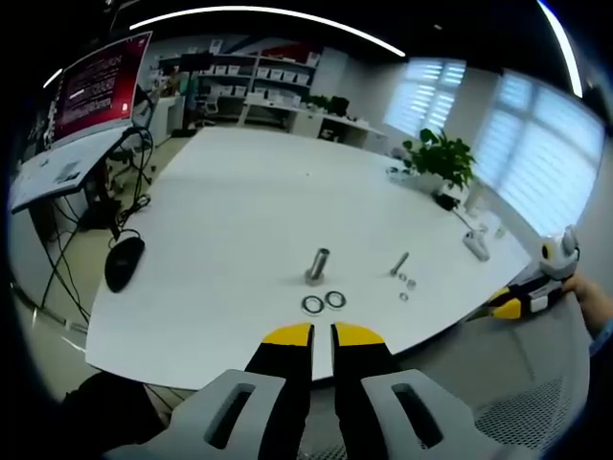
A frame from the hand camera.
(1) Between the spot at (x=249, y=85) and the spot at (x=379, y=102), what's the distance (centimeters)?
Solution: about 324.7 cm
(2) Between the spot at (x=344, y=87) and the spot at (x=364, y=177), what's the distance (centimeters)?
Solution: about 508.4 cm
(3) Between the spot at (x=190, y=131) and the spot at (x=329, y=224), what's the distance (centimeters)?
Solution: about 405.1 cm
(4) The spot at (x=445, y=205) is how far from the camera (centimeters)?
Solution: about 88.4 cm
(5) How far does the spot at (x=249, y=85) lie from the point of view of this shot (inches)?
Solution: about 152.0 in
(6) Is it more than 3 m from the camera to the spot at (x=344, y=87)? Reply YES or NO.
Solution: YES
